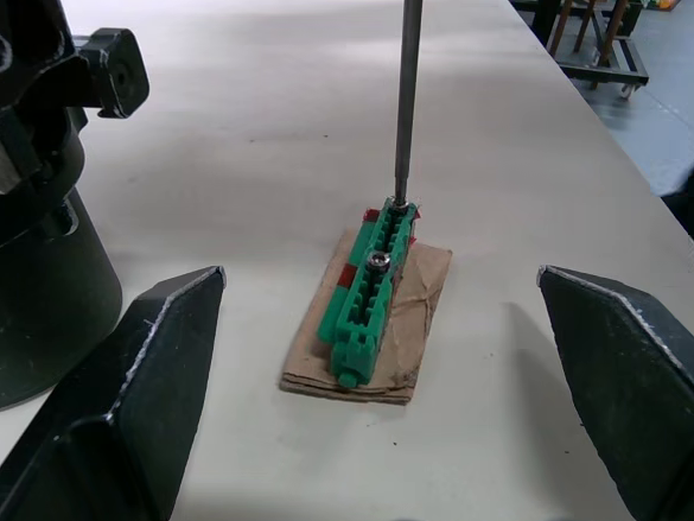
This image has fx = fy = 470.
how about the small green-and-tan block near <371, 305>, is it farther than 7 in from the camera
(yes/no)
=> no
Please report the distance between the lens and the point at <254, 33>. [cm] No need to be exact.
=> The camera is 26 cm from the point at <254, 33>.
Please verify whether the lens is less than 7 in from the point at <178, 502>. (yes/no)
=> yes
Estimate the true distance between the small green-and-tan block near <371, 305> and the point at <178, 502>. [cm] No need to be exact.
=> Close to 5 cm.
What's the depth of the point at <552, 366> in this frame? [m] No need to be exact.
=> The point at <552, 366> sits about 0.10 m away.
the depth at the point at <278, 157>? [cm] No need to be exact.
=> It's roughly 16 cm from the lens.
